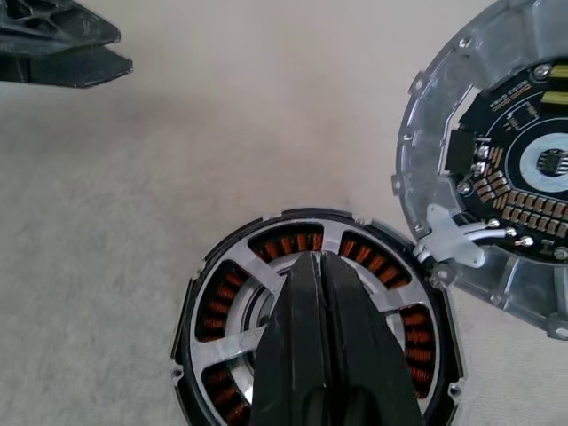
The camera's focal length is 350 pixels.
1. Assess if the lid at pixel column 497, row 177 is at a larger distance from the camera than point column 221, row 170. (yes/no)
no
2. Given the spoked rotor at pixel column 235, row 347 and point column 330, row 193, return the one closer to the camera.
the spoked rotor at pixel column 235, row 347
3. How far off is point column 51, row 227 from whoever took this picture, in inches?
6.7 inches
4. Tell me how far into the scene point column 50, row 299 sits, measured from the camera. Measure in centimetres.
14.7 centimetres
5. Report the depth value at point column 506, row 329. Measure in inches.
5.2 inches
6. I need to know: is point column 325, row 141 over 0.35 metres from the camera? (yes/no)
no
